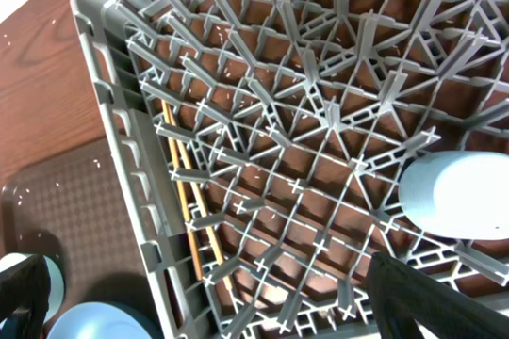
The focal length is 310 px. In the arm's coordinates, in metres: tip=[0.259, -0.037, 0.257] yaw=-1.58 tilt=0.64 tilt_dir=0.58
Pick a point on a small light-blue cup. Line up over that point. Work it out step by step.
Small light-blue cup: pixel (457, 192)
Where the gripper would land: (303, 220)
Gap right in the picture ≈ 0.111 m
Gap up in the picture ≈ 0.029 m
Picture right, in the arm's axes = (cos(yaw), sin(yaw)) = (cos(-1.58), sin(-1.58)) = (-0.009, -1.000)
Picture up, in the arm's axes = (-sin(yaw), cos(yaw)) = (1.000, -0.009)
Move = gap right × picture right + gap up × picture up = 0.111 × (-0.009, -1.000) + 0.029 × (1.000, -0.009) = (0.028, -0.111) m
Goal = tip + move = (0.259, -0.037) + (0.028, -0.111) = (0.287, -0.148) m
Distance to move = √(0.028² + (-0.111)²) = 0.114 m
Lined up to begin with (within 0.02 m)? 0.114 ≥ 0.02, so no
